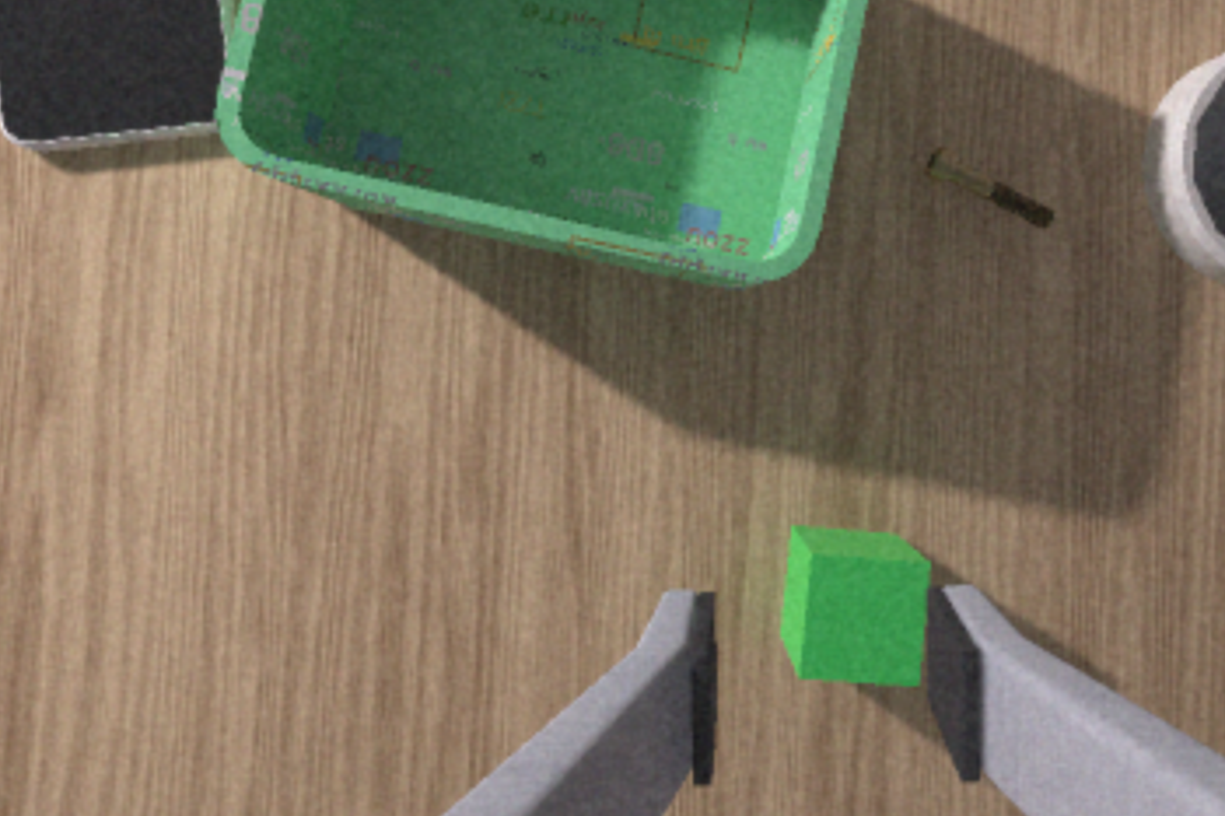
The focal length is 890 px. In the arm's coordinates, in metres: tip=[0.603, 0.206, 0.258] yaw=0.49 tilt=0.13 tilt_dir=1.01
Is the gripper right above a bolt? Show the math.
Bolt: pixel (985, 187)
Spot straight below the gripper: (722, 461)
Offset right in the image ≈ 0.093 m
Offset up in the image ≈ 0.094 m
Image right, in the arm's axes = (cos(yaw), sin(yaw)) = (cos(0.49), sin(0.49)) = (0.882, 0.471)
Image up, in the arm's axes = (-sin(yaw), cos(yaw)) = (-0.471, 0.882)
Move = offset right × image right + offset up × image up = 0.093 × (0.882, 0.471) + 0.094 × (-0.471, 0.882) = (0.038, 0.127) m
New position = tip + move = (0.603, 0.206) + (0.038, 0.127) = (0.641, 0.333) m
Distance to move = √(0.038² + 0.127²) = 0.133 m
Lined up (within 0.02 m)? 0.133 ≥ 0.02, so no
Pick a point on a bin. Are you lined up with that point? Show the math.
Bin: pixel (551, 12)
Spot straight below the gripper: (722, 461)
Offset right in the image ≈ -0.056 m
Offset up in the image ≈ 0.156 m
Image right, in the arm's axes = (cos(yaw), sin(yaw)) = (cos(0.49), sin(0.49)) = (0.882, 0.471)
Image up, in the arm's axes = (-sin(yaw), cos(yaw)) = (-0.471, 0.882)
Move = offset right × image right + offset up × image up = -0.056 × (0.882, 0.471) + 0.156 × (-0.471, 0.882) = (-0.123, 0.111) m
New position = tip + move = (0.603, 0.206) + (-0.123, 0.111) = (0.480, 0.317) m
Distance to move = √((-0.123)² + 0.111²) = 0.166 m
Lined up (within 0.02 m)? 0.166 ≥ 0.02, so no
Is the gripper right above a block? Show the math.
Block: pixel (855, 607)
Spot straight below the gripper: (722, 461)
Offset right in the image ≈ 0.037 m
Offset up in the image ≈ -0.040 m
Image right, in the arm's axes = (cos(yaw), sin(yaw)) = (cos(0.49), sin(0.49)) = (0.882, 0.471)
Image up, in the arm's axes = (-sin(yaw), cos(yaw)) = (-0.471, 0.882)
Move = offset right × image right + offset up × image up = 0.037 × (0.882, 0.471) + (-0.040) × (-0.471, 0.882) = (0.051, -0.018) m
New position = tip + move = (0.603, 0.206) + (0.051, -0.018) = (0.654, 0.188) m
Distance to move = √(0.051² + (-0.018)²) = 0.054 m
Lined up (within 0.02 m)? 0.054 ≥ 0.02, so no
